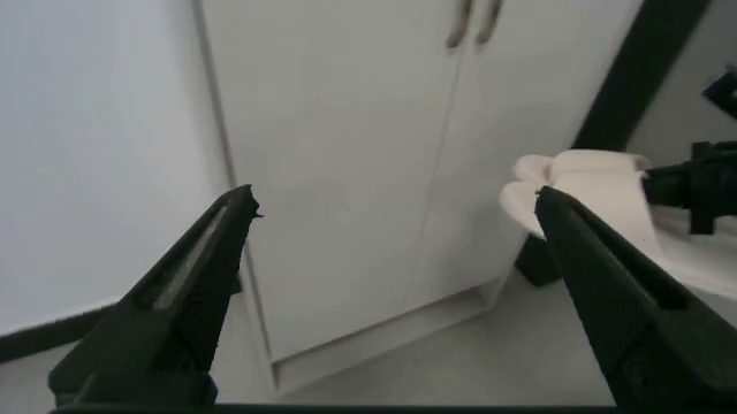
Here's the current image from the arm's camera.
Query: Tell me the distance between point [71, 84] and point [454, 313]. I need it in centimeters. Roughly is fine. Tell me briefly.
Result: Taking depth into account, point [71, 84] and point [454, 313] are 68 centimeters apart.
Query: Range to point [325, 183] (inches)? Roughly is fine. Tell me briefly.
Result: From the viewpoint of this photo, point [325, 183] is 13 inches away.
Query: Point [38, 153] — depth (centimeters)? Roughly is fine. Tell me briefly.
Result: Looking through the camera, point [38, 153] is about 43 centimeters away.
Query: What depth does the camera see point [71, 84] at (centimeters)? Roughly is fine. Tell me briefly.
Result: In camera coordinates, point [71, 84] has a depth of 40 centimeters.
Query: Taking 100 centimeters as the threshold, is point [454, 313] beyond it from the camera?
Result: Nope.
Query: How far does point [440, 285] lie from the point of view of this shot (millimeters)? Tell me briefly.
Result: The estimated depth of point [440, 285] from the camera is 563 millimeters.
